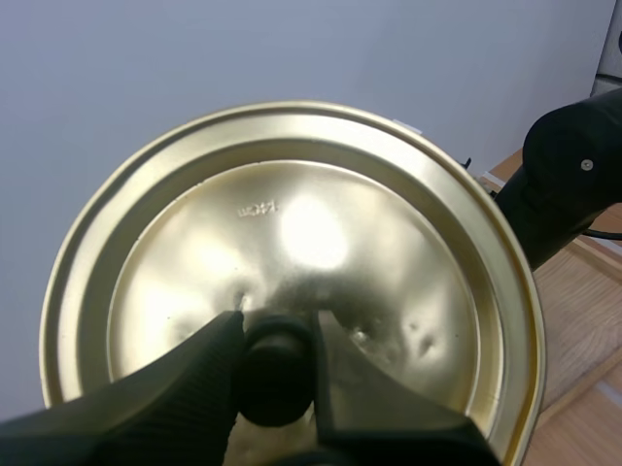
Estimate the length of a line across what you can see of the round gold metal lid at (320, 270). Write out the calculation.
Actual size ≈ 15.7 cm
Opposite edges: (66, 238), (536, 298)
Apparent size = √((536 − 66)² + (298 − 238)²) = 474 px
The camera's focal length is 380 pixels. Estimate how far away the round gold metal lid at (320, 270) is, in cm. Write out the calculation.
Distance = focal length × actual size / apparent size = 380 × 15.7 / 474 = 12.6 cm
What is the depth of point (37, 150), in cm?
28.8
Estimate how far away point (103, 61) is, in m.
0.28
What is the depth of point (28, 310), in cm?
35.9
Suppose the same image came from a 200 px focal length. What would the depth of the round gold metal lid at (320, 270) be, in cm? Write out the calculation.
Distance = focal length × actual size / apparent size = 200 × 15.7 / 474 = 6.6 cm
